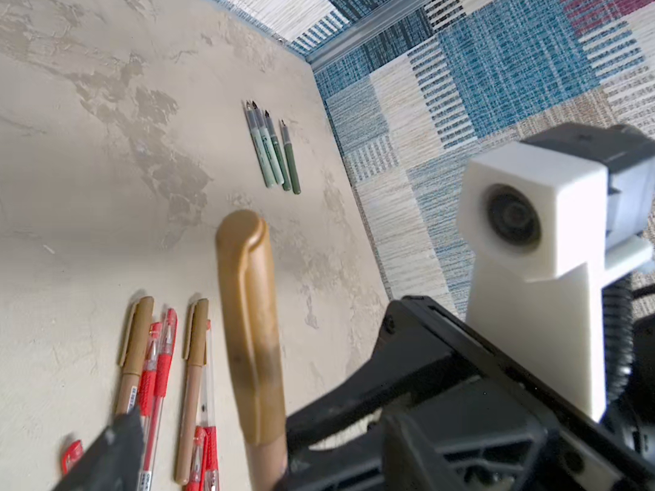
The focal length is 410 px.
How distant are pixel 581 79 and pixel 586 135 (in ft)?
2.387

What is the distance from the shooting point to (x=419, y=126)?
85.5 centimetres

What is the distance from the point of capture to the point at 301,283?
56.2 cm

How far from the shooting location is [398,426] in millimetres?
92

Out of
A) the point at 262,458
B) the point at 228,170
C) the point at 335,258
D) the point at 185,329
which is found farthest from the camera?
the point at 335,258

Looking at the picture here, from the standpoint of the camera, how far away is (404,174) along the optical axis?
2.877ft

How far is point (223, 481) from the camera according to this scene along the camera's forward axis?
0.357 metres

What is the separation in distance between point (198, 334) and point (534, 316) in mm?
279

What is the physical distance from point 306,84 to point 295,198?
31.1 centimetres

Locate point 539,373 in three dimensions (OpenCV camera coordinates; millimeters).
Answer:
(74, 42, 166)

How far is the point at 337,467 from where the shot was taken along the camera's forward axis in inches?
4.87

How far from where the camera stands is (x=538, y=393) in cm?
16.2

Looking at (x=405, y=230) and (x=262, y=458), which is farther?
(x=405, y=230)

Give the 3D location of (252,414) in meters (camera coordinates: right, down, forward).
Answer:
(-0.020, 0.040, 0.106)

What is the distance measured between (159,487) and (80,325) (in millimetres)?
126

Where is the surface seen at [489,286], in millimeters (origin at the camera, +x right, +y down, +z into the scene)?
(59, 13, 168)

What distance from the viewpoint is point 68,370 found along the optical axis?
259mm

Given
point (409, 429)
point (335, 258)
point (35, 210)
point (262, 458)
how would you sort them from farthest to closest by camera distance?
point (335, 258), point (35, 210), point (262, 458), point (409, 429)

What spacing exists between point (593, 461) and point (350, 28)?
880mm

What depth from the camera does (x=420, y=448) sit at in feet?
0.278

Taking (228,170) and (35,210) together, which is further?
(228,170)

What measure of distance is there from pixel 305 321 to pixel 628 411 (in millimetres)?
383

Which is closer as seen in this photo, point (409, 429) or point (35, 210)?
point (409, 429)
